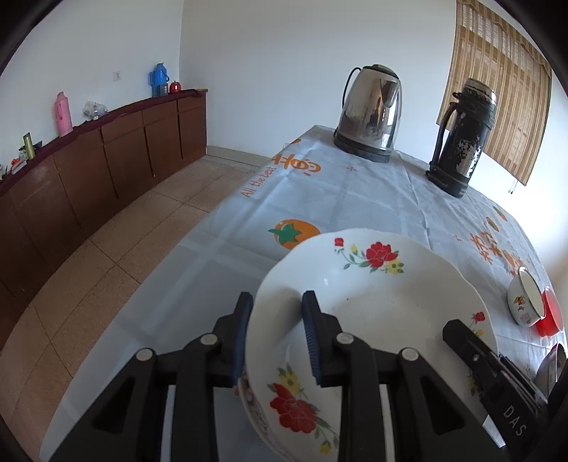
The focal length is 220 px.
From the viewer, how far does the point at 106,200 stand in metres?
1.28

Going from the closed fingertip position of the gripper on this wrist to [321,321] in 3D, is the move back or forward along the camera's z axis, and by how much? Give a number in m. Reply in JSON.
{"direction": "back", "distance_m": 0.040}

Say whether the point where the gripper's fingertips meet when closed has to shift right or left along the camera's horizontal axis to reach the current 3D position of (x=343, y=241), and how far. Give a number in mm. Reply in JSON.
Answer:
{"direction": "right", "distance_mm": 48}

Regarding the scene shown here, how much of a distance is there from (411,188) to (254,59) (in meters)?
1.90

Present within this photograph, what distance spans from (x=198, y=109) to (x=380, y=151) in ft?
6.71

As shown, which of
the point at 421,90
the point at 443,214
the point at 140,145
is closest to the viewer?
the point at 443,214

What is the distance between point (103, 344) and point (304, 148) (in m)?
0.48

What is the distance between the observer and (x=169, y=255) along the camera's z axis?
20.0 centimetres

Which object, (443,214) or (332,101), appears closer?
(443,214)

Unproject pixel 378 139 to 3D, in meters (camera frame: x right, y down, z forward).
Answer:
(0.245, -0.251, 0.446)

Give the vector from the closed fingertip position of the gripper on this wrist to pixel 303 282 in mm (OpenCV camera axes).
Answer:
(16, -10, 4)

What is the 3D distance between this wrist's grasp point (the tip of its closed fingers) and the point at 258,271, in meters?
0.07

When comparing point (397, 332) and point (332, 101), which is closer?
point (397, 332)

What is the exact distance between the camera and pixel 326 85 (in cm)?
139.0

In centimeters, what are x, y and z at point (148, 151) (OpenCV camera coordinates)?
(-110.6, -78.4, 149.5)

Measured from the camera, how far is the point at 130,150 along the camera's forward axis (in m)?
1.31

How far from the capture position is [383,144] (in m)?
0.45

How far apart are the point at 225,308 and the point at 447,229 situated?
380 mm

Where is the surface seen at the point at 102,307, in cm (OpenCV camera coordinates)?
(-99.2, 36.1, 88.8)

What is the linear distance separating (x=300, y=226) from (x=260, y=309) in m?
0.16

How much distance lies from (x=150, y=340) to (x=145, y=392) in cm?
11.4

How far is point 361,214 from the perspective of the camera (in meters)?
0.29

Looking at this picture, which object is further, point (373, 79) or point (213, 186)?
point (213, 186)

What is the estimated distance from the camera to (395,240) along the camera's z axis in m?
0.16

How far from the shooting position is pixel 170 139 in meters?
1.67

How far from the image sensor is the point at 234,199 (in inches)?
10.91

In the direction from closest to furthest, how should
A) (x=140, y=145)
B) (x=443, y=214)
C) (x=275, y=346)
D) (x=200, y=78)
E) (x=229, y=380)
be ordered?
(x=229, y=380), (x=275, y=346), (x=443, y=214), (x=140, y=145), (x=200, y=78)
